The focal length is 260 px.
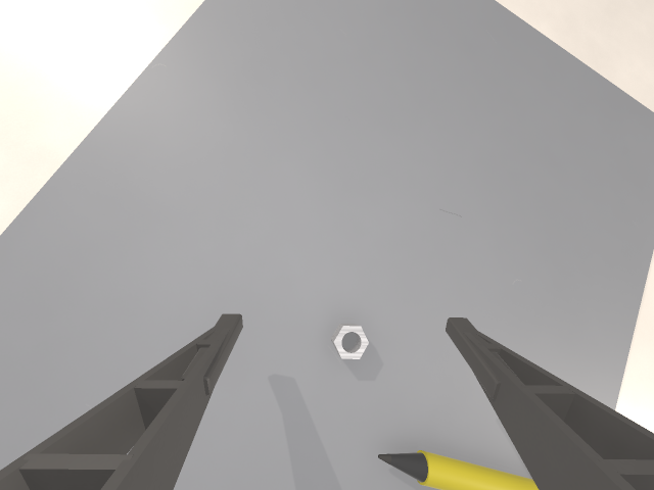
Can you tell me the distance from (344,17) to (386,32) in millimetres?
29

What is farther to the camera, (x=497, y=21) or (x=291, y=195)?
(x=497, y=21)

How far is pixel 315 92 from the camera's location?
0.522 ft

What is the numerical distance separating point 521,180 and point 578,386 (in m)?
0.134

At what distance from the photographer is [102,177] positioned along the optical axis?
13.1 cm

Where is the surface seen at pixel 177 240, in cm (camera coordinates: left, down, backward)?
(7.6, -0.2, -13.3)

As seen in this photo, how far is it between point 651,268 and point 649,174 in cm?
7.3

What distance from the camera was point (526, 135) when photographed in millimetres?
183

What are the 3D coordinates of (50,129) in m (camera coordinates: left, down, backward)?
(0.139, -0.058, -0.132)

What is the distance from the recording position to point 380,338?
144mm

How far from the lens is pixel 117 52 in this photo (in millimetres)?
143

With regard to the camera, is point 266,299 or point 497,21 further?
point 497,21

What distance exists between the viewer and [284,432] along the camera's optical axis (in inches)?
5.08

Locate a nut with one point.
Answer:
(358, 345)

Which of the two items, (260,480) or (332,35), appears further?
(332,35)

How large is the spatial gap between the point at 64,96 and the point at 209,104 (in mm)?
71

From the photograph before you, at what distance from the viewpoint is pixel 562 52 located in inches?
7.93

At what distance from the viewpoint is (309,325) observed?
0.139 meters
